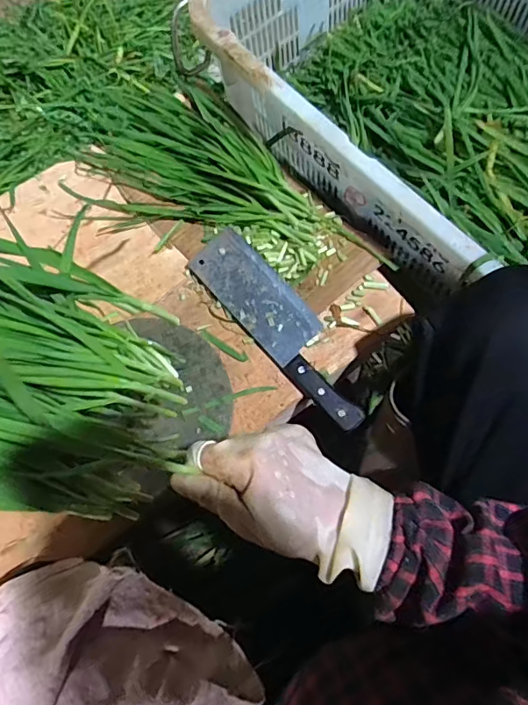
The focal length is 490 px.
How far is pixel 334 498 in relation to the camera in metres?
0.34

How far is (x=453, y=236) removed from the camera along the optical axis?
0.47 m

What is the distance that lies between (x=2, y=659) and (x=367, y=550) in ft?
1.00

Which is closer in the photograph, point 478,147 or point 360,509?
point 360,509

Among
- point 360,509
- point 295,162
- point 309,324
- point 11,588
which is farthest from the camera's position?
point 295,162

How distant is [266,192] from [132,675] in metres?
0.49

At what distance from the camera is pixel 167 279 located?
59.3cm

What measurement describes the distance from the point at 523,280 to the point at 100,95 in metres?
0.73

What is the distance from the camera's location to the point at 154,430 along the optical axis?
539 millimetres

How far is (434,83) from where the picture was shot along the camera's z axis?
64.8cm

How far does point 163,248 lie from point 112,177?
4.89 inches

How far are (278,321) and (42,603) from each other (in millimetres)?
338

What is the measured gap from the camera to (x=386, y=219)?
22.63 inches

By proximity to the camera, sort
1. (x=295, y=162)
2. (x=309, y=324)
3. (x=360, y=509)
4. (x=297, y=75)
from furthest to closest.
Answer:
(x=297, y=75) > (x=295, y=162) > (x=309, y=324) > (x=360, y=509)

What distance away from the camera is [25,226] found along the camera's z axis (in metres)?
0.62

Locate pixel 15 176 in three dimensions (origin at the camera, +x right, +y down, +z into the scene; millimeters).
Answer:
(-365, -260, 725)

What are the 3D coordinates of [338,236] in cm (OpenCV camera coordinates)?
(8.9, -13.8, 57.4)

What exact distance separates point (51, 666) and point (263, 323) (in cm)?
35.5

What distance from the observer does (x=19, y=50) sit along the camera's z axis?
83.6cm

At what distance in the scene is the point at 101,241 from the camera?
617mm

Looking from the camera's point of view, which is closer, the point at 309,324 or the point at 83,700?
the point at 83,700

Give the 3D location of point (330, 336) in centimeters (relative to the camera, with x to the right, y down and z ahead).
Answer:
(7.6, -1.9, 55.4)

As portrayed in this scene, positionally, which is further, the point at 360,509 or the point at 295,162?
the point at 295,162
